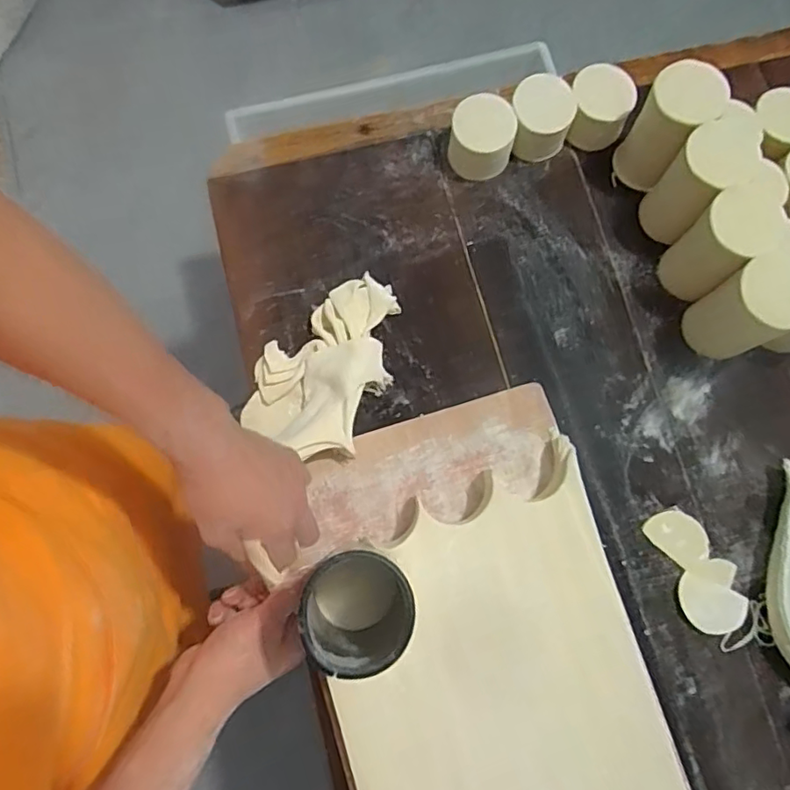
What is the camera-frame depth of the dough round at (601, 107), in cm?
67.8
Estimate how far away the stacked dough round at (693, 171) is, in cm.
62.9
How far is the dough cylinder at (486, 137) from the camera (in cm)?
65.8
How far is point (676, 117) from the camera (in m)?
0.60
